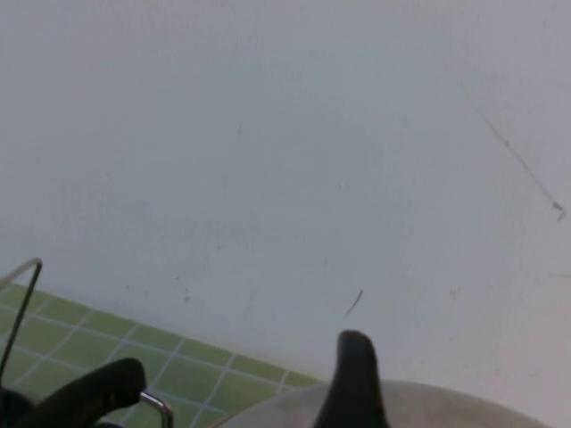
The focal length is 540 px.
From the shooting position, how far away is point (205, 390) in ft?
1.345

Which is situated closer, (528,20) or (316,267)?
(528,20)

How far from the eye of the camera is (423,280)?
1.290 feet

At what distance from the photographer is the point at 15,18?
15.65 inches

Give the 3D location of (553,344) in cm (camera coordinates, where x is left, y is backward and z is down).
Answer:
(-18.9, -38.2, 8.3)

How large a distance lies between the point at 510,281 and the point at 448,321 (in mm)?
57

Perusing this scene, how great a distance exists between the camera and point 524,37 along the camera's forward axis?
0.300 meters

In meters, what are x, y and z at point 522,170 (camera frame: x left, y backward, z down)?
(-0.145, -0.331, -0.033)

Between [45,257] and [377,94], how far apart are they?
0.333 metres

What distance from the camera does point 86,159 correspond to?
43.5 centimetres

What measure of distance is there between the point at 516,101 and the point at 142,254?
0.310 meters

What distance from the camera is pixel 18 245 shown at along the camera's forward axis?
1.635 feet

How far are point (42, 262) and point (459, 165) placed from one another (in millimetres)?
373

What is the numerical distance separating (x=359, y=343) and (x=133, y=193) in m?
0.358

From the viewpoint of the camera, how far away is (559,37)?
0.295m

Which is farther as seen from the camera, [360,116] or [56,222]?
[56,222]

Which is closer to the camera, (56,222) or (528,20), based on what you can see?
(528,20)

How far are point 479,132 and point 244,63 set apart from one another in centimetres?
15.6

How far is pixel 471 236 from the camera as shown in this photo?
36.3cm

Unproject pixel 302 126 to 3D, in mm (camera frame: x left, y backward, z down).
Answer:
(-13, -367, -68)

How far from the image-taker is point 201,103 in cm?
38.2
